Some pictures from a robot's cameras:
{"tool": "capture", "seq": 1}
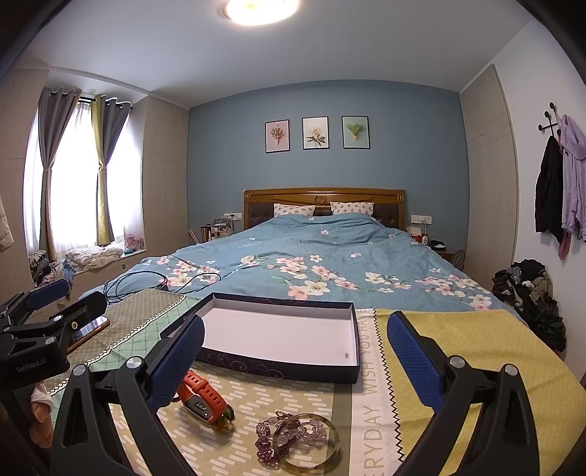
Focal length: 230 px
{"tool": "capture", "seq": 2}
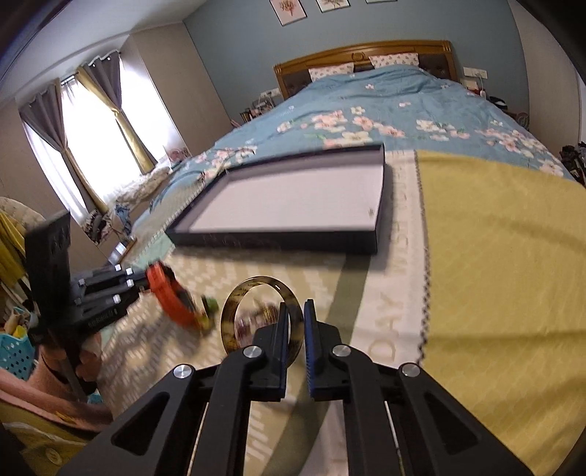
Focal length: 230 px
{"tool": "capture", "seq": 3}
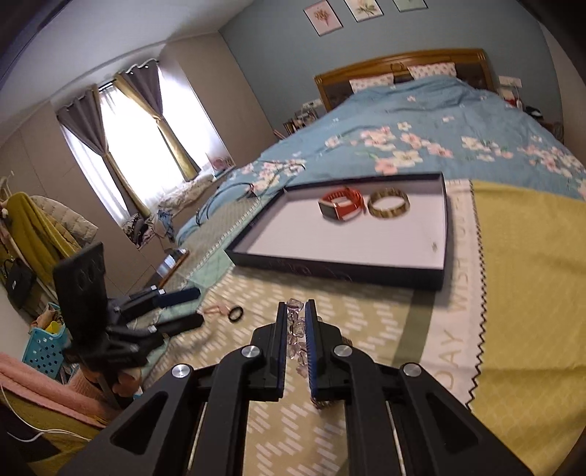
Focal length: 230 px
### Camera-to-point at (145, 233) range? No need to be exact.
around 6 feet

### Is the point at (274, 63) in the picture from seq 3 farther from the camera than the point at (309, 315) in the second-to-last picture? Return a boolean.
true

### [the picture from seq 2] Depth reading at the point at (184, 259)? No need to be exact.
around 1 foot

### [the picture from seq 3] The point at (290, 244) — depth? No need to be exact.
around 1 foot

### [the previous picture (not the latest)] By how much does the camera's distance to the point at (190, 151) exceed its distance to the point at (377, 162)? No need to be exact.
around 6 feet

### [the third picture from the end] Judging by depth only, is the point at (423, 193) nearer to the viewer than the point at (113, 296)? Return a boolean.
false

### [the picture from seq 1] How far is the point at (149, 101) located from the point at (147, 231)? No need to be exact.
around 5 feet

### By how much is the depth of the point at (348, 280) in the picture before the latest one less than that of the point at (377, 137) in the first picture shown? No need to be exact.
6 feet

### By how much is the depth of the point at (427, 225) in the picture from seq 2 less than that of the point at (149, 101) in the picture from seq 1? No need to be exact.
5 feet

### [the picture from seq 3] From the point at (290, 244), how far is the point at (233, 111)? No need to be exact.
around 9 feet

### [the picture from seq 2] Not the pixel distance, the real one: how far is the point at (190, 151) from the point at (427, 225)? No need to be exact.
around 9 feet

